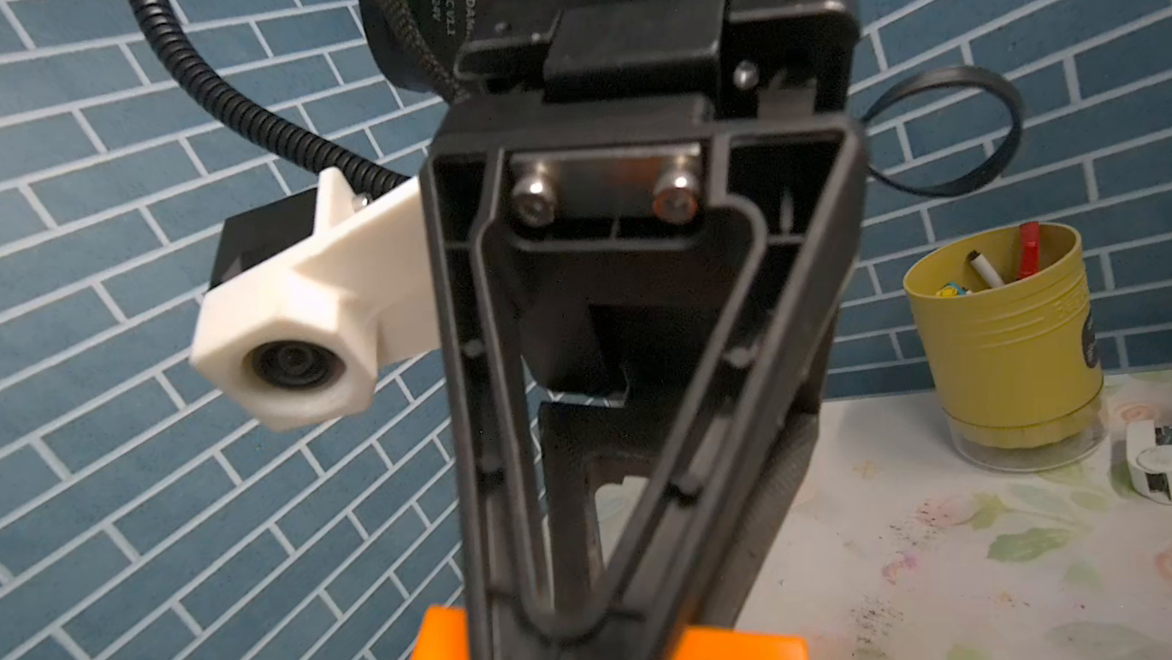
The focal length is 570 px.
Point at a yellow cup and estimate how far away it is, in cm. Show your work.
Position in the image: (1001, 324)
Edges: (987, 230), (1026, 451)
Span in pixels = sqrt((1026 - 987)^2 + (451 - 230)^2) = 224 px
True span ≈ 17.8 cm
Distance = focal length * true span / span in pixels = 570 * 17.8 / 224 = 45.3 cm
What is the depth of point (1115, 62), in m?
0.46
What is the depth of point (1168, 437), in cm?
41.0
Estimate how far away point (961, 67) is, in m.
0.50
